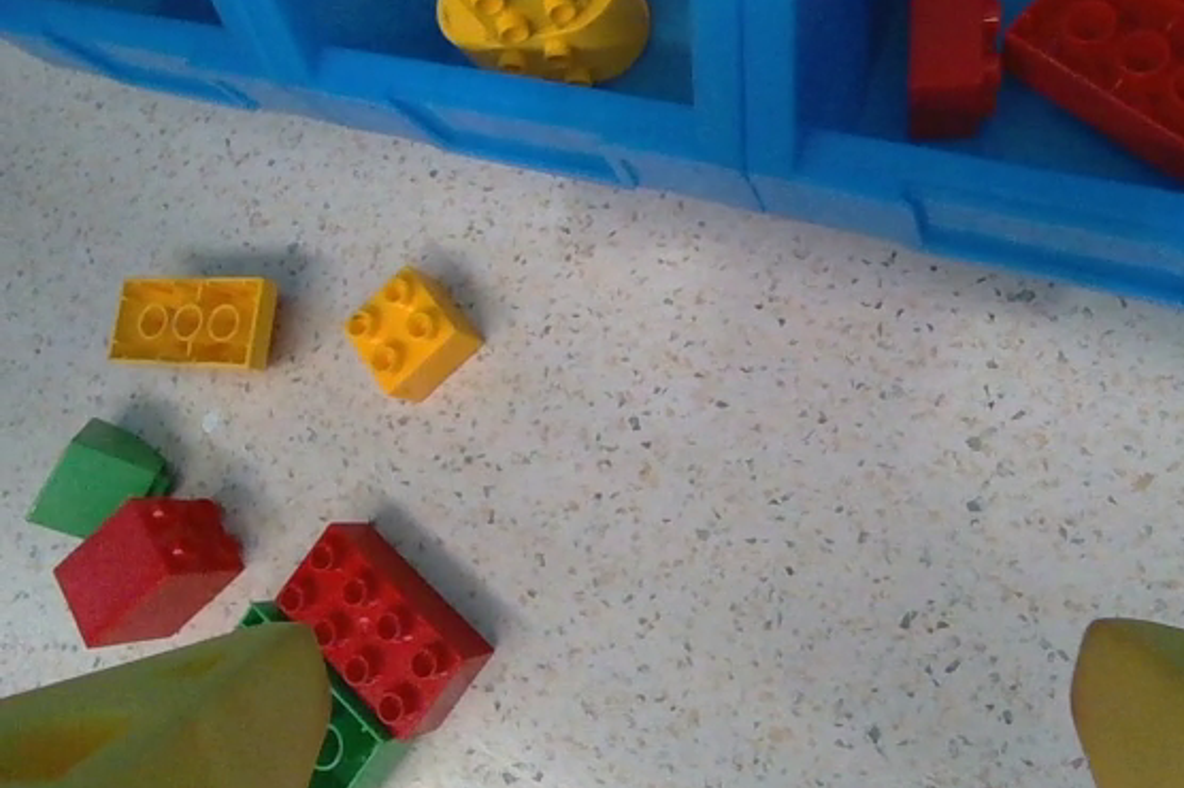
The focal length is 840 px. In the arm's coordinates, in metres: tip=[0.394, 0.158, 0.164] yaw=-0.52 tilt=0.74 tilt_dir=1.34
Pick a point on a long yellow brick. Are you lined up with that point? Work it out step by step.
Long yellow brick: pixel (190, 322)
Spot straight below the gripper: (830, 601)
Gap right in the image ≈ -0.223 m
Gap up in the image ≈ 0.095 m
Image right, in the arm's axes = (cos(yaw), sin(yaw)) = (cos(-0.52), sin(-0.52)) = (0.868, -0.497)
Image up, in the arm's axes = (-sin(yaw), cos(yaw)) = (0.497, 0.868)
Move = gap right × image right + gap up × image up = -0.223 × (0.868, -0.497) + 0.095 × (0.497, 0.868) = (-0.146, 0.193) m
Target = tip + move = (0.394, 0.158) + (-0.146, 0.193) = (0.248, 0.351) m
Distance to move = √((-0.146)² + 0.193²) = 0.242 m
Lined up (within 0.02 m)? 0.242 ≥ 0.02, so no
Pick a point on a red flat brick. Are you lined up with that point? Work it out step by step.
Red flat brick: pixel (384, 627)
Spot straight below the gripper: (830, 601)
Gap right in the image ≈ -0.130 m
Gap up in the image ≈ -0.008 m
Image right, in the arm's axes = (cos(yaw), sin(yaw)) = (cos(-0.52), sin(-0.52)) = (0.868, -0.497)
Image up, in the arm's axes = (-sin(yaw), cos(yaw)) = (0.497, 0.868)
Move = gap right × image right + gap up × image up = -0.130 × (0.868, -0.497) + (-0.008) × (0.497, 0.868) = (-0.117, 0.058) m
Target = tip + move = (0.394, 0.158) + (-0.117, 0.058) = (0.277, 0.216) m
Distance to move = √((-0.117)² + 0.058²) = 0.131 m
Lined up (within 0.02 m)? 0.131 ≥ 0.02, so no
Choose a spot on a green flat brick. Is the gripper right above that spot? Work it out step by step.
Green flat brick: pixel (341, 761)
Spot straight below the gripper: (830, 601)
Gap right in the image ≈ -0.143 m
Gap up in the image ≈ -0.046 m
Image right, in the arm's axes = (cos(yaw), sin(yaw)) = (cos(-0.52), sin(-0.52)) = (0.868, -0.497)
Image up, in the arm's axes = (-sin(yaw), cos(yaw)) = (0.497, 0.868)
Move = gap right × image right + gap up × image up = -0.143 × (0.868, -0.497) + (-0.046) × (0.497, 0.868) = (-0.147, 0.031) m
Target = tip + move = (0.394, 0.158) + (-0.147, 0.031) = (0.247, 0.189) m
Distance to move = √((-0.147)² + 0.031²) = 0.150 m
Lined up (within 0.02 m)? 0.150 ≥ 0.02, so no
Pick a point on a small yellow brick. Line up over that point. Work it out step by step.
Small yellow brick: pixel (412, 335)
Spot straight below the gripper: (830, 601)
Gap right in the image ≈ -0.125 m
Gap up in the image ≈ 0.081 m
Image right, in the arm's axes = (cos(yaw), sin(yaw)) = (cos(-0.52), sin(-0.52)) = (0.868, -0.497)
Image up, in the arm's axes = (-sin(yaw), cos(yaw)) = (0.497, 0.868)
Move = gap right × image right + gap up × image up = -0.125 × (0.868, -0.497) + 0.081 × (0.497, 0.868) = (-0.068, 0.132) m
Target = tip + move = (0.394, 0.158) + (-0.068, 0.132) = (0.326, 0.290) m
Distance to move = √((-0.068)² + 0.132²) = 0.148 m
Lined up already (within 0.02 m)? 0.148 ≥ 0.02, so no
